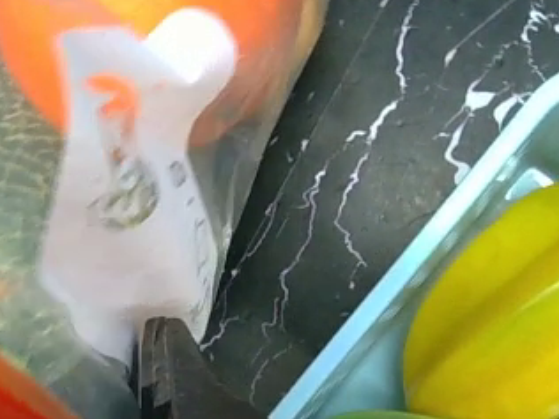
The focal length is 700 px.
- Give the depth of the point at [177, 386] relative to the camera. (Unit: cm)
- 9.8 centimeters
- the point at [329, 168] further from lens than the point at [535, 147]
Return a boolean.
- true
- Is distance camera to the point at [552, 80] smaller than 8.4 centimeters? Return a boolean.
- false
